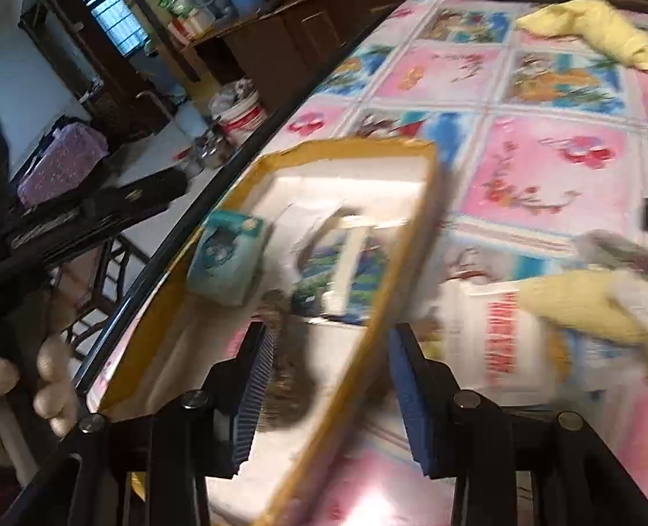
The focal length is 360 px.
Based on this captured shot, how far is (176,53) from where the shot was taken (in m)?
1.84

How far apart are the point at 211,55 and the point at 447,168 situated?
2.01 meters

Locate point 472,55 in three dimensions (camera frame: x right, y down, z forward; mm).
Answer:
(182, -252, 357)

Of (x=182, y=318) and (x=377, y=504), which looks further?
(x=182, y=318)

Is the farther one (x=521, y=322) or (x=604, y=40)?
(x=604, y=40)

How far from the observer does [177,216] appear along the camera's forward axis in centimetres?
199.6

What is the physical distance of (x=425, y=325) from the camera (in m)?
0.21

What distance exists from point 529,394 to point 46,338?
10.15 inches

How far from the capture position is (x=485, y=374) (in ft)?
0.56

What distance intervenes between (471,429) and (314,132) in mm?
365

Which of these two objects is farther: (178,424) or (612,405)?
(612,405)

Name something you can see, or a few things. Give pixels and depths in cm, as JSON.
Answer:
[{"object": "box", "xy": [409, 252], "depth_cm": 20.4}]

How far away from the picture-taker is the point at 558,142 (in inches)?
9.19

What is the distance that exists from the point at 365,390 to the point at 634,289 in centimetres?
14.7

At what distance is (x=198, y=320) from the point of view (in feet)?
0.95

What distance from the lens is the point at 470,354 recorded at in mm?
179

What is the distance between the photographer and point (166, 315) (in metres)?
0.28

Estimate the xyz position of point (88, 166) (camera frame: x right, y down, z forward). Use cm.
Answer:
(-234.4, -91.1, 289.7)
